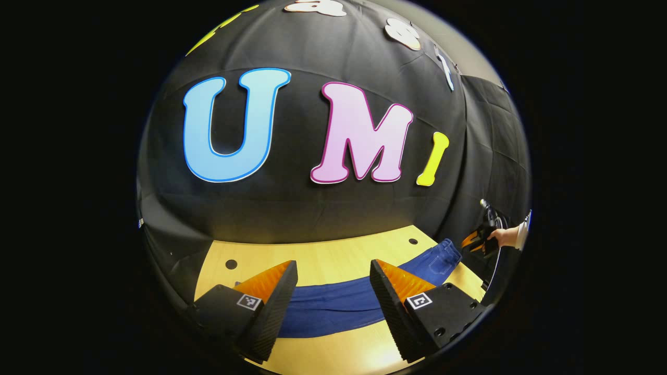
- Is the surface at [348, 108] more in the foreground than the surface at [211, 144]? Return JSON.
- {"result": false}
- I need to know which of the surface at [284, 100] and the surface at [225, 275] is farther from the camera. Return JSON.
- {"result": "surface at [225, 275]"}
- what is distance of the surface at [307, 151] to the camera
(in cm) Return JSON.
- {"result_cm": 41.7}
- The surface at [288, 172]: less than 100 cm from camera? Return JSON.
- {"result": true}
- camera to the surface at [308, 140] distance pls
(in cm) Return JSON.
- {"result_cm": 40.1}
